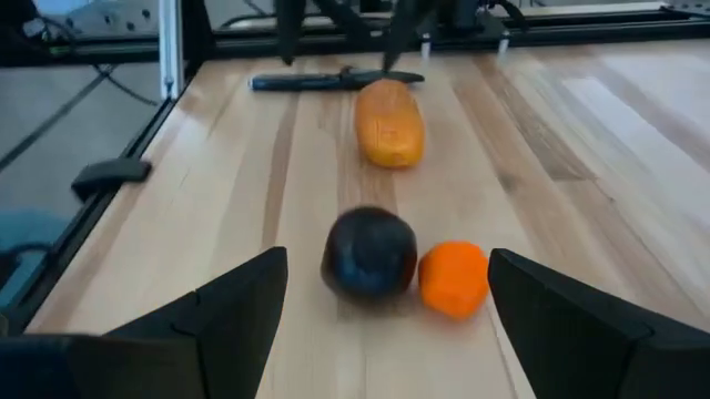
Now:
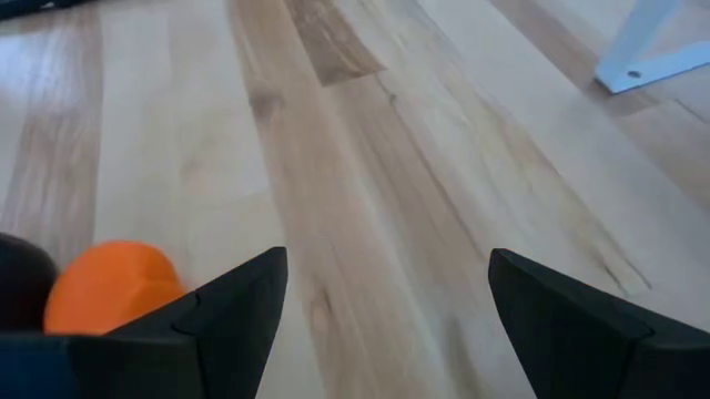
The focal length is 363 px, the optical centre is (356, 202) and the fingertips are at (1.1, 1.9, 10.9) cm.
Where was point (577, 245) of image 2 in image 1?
out of view
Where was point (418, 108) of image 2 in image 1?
[634, 211]
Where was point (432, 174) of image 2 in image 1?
[656, 259]
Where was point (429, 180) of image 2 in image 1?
[655, 263]
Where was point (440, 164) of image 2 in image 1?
[660, 253]
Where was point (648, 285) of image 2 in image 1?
out of view
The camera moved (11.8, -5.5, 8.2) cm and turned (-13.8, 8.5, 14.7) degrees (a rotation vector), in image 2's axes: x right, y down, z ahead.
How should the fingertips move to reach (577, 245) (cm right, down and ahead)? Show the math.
In image 1: out of view, so can't triangulate
Depth ≈ 14.9 cm
Right of the camera = (x − centre x) × depth ÷ focal length = (577 − 356) × 14.9 ÷ 363 = 9.1 cm
Down from the camera = (y − centre y) × depth ÷ focal length = (245 − 202) × 14.9 ÷ 363 = 1.8 cm
Offset = (right, down, depth) − fingertips = (9.1, 1.8, 14.9) − (1.1, 1.9, 10.9) = (8.0, -0.1, 4.0) cm
Would closing now pinch that exact spot? no
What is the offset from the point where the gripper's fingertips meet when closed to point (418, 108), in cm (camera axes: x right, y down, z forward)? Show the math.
In image 1: (634, 211)
Lens distortion: small
Corrected for the turn = (634, 211) rotated by (13.8, -8.5, -14.7) degrees = (550, 65)
Shift in x = 550 − 418 = 132 px
Pixels from centre = 550 − 356 = 194 px
Depth = (focal length × move right − pixels from centre × move ahead) ÷ shift = (363 × 11.8 − 194 × 8.2) ÷ 132 = (4283.4 − 1590.8) ÷ 132 = 2692.6 ÷ 132 = 20.4 cm
Right of the camera = (x − centre x) × depth ÷ focal length = (418 − 356) × 20.4 ÷ 363 = 3.5 cm
Down from the camera = (y − centre y) × depth ÷ focal length = (108 − 202) × 20.4 ÷ 363 = -5.3 cm
Offset = (right, down, depth) − fingertips = (3.5, -5.3, 20.4) − (1.1, 1.9, 10.9) = (2.4, -7.2, 9.5) cm
Would closing now pinch that exact spot? no
